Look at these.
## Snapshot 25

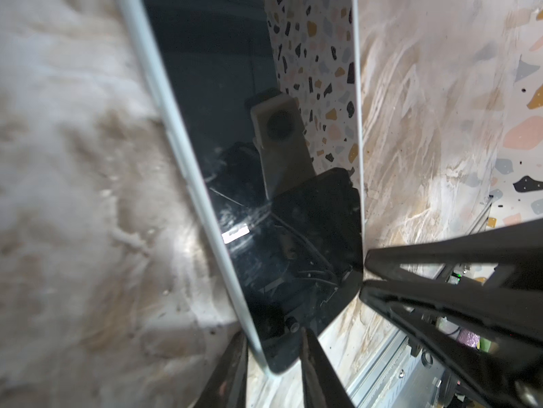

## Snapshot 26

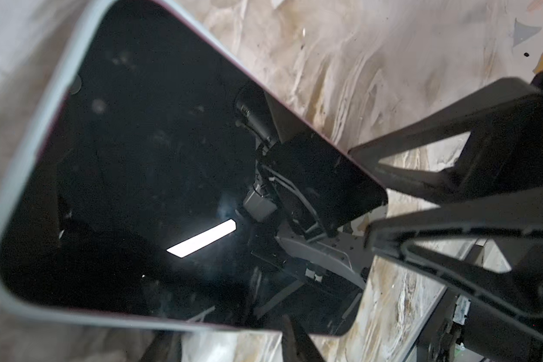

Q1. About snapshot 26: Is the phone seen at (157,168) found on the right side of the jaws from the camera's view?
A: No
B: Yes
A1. A: No

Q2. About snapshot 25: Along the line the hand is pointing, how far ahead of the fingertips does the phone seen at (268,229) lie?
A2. 0.5 inches.

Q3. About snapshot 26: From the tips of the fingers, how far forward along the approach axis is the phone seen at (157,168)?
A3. 0.6 inches.

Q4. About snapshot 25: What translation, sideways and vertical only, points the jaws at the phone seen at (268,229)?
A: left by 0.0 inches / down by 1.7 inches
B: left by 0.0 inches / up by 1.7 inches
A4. B: left by 0.0 inches / up by 1.7 inches

